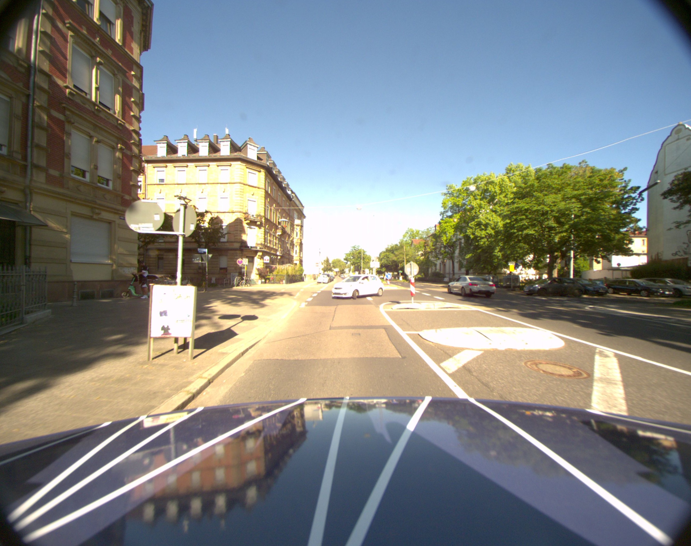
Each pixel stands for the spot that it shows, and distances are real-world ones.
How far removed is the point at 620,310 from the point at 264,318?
1729 centimetres

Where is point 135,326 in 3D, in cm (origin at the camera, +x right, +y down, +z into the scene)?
(-581, 147, 670)

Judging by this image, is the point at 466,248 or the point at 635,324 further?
the point at 466,248

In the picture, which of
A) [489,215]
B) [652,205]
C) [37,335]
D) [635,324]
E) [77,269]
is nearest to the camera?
[37,335]

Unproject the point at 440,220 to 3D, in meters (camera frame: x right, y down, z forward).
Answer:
(18.57, -10.27, 47.56)

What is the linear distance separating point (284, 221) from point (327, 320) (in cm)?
3691

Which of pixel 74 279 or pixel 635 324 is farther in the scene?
pixel 74 279

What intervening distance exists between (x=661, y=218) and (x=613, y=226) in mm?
25969

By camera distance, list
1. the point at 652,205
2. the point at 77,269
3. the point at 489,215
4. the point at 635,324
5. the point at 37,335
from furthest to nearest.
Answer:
the point at 652,205, the point at 489,215, the point at 77,269, the point at 635,324, the point at 37,335

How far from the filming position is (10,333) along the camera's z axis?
17.6ft

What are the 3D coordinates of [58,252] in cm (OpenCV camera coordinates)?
(-1127, -80, 956)

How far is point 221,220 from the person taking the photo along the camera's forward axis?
30.1 meters

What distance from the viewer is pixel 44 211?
9131 millimetres

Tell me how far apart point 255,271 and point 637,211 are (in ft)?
205

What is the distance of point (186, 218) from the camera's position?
4.30m

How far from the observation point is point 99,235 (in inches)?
443

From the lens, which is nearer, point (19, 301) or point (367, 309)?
point (19, 301)

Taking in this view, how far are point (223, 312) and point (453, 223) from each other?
3958 cm

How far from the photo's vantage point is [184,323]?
405cm

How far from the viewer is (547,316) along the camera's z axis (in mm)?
9706

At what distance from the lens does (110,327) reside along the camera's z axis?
6.53m

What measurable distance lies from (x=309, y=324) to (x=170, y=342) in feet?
15.0

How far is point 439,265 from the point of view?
6665 centimetres
